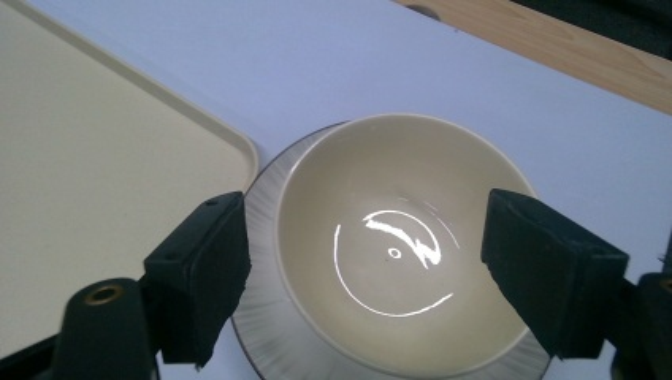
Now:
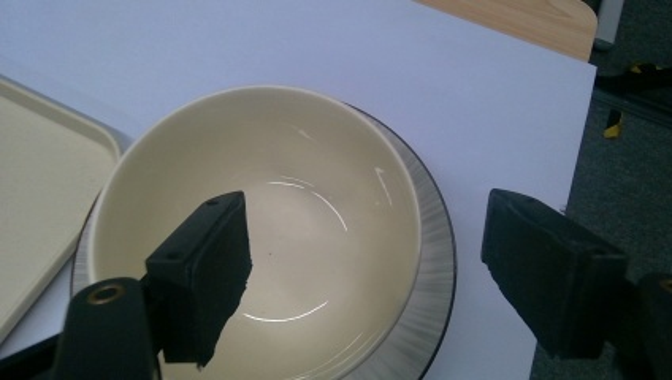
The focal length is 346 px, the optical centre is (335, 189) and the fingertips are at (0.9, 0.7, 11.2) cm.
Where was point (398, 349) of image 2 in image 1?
[507, 366]
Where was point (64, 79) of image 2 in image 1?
[211, 93]
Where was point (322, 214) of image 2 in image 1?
[436, 232]
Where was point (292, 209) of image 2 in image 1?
[408, 224]
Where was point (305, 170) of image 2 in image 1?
[423, 190]
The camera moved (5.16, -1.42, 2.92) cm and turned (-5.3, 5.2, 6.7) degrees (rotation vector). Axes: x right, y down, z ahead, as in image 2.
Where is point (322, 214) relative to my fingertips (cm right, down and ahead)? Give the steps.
Same point in image 1: (436, 232)
Lens distortion: small
With the camera's turn undone = (436, 232) rotated by (5.3, -5.2, -6.7) degrees = (405, 189)
Disparity in x = 405 - 322 = 83 px
Pixels from centre = 405 - 335 = 70 px
Depth = (focal length · move right - pixels from centre · move ahead) / disparity = (346 · 5.16 - 70 · 2.92) / 83 = (1785.36 - 204.4) / 83 = 1580.96 / 83 = 19.0 cm
Right of the camera = (x - centre x) · depth / focal length = (322 - 335) · 19.0 / 346 = -0.7 cm
Down from the camera = (y - centre y) · depth / focal length = (214 - 189) · 19.0 / 346 = 1.4 cm
Offset = (right, down, depth) - fingertips = (-0.7, 1.4, 19.0) - (0.9, 0.7, 11.2) = (-1.6, 0.7, 7.8) cm
Between the fingers? no
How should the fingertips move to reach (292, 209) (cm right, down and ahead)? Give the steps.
Same point in image 1: (408, 224)
Lens distortion: small
With the camera's turn undone = (408, 224) rotated by (5.3, -5.2, -6.7) degrees = (377, 185)
Disparity in x = 377 - 292 = 85 px
Pixels from centre = 377 - 335 = 42 px
Depth = (focal length · move right - pixels from centre · move ahead) / disparity = (346 · 5.16 - 42 · 2.92) / 85 = (1785.36 - 122.64) / 85 = 1662.72 / 85 = 19.6 cm
Right of the camera = (x - centre x) · depth / focal length = (292 - 335) · 19.6 / 346 = -2.4 cm
Down from the camera = (y - centre y) · depth / focal length = (209 - 189) · 19.6 / 346 = 1.1 cm
Offset = (right, down, depth) - fingertips = (-2.4, 1.1, 19.6) - (0.9, 0.7, 11.2) = (-3.3, 0.4, 8.4) cm
Between the fingers? no
